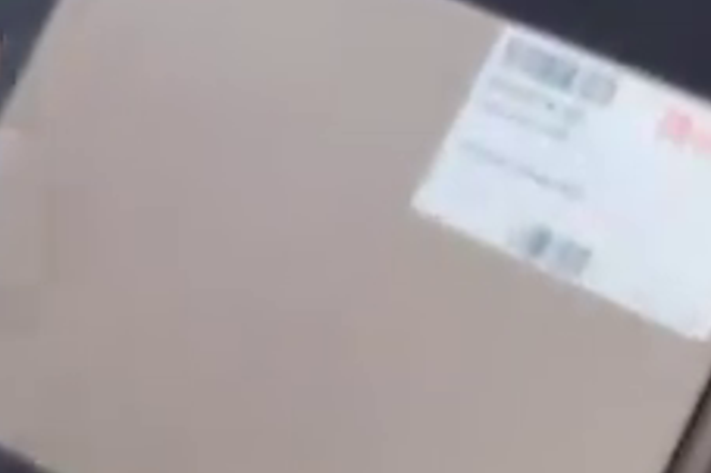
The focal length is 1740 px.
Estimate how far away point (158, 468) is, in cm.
35.8
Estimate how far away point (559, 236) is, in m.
0.344
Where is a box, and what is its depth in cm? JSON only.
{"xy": [355, 280], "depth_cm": 35.5}
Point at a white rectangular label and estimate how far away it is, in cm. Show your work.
Location: (599, 176)
Edge pixels: (563, 281), (650, 84)
Apparent size = sqrt((650 - 563)^2 + (281 - 84)^2) = 215 px
True size: about 4.5 cm
Depth = focal length * true size / apparent size = 1740 * 4.5 / 215 = 36.4 cm
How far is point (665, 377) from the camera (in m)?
0.328
